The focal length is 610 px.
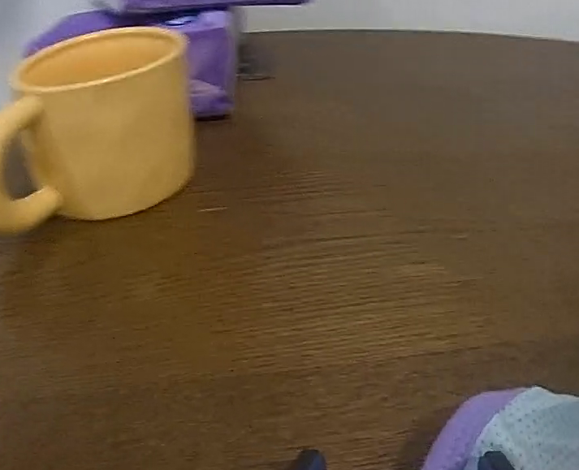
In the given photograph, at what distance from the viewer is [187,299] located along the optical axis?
260 millimetres

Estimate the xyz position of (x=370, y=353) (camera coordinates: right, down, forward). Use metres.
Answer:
(0.031, 0.046, 0.231)

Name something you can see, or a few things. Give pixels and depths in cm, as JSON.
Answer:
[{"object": "brown wooden table", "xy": [406, 239], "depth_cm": 29.4}, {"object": "yellow mug", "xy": [105, 126], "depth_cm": 28.7}]

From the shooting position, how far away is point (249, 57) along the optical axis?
52.0cm

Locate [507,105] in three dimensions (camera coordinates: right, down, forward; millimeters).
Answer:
(165, -105, 442)

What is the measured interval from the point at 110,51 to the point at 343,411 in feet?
0.820

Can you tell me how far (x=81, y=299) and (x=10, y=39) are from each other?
458 millimetres

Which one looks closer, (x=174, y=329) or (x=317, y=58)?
(x=174, y=329)

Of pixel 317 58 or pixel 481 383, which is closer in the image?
pixel 481 383

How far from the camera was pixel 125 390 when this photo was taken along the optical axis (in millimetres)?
219

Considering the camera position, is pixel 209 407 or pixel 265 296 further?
pixel 265 296

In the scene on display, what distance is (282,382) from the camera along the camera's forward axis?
22.0 centimetres

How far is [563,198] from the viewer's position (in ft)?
1.072

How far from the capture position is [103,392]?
0.718 ft

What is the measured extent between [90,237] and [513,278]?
0.211 m

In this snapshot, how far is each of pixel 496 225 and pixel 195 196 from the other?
16.2 centimetres

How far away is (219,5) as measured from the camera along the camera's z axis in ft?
1.229

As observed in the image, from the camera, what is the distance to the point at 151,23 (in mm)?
371
